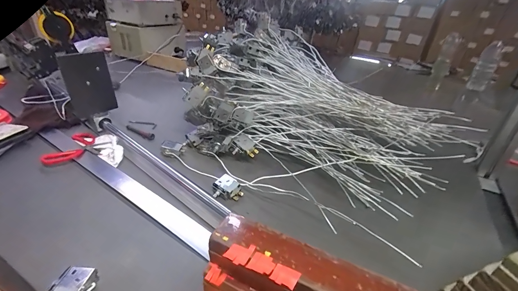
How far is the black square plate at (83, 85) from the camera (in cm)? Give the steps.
Edge pixels: (78, 53), (98, 113)
Physical size ~ 15.8 cm
Size in pixels = sqrt((98 - 78)**2 + (113 - 53)**2) = 63 px
Focal length ~ 250 px
Depth = focal length * physical size / size in pixels = 250 * 15.8 / 63 = 62.7 cm
